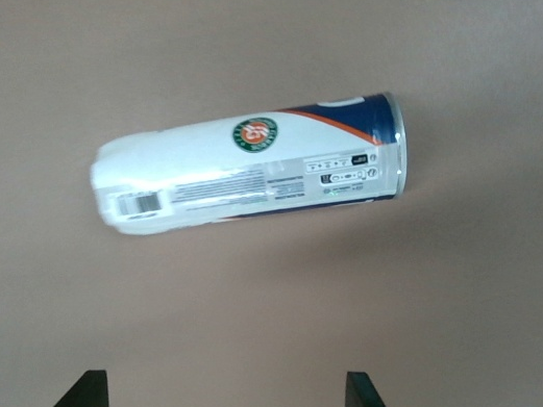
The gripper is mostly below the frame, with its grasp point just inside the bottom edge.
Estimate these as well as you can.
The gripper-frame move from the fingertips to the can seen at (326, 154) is 2.3 in right, 4.3 in up and 4.1 in forward.
